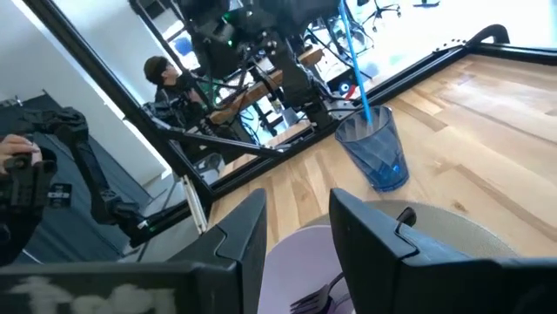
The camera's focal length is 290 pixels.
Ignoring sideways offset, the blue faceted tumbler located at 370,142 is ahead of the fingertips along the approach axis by two hundred seventy-nine millimetres.
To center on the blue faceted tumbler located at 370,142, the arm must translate right.
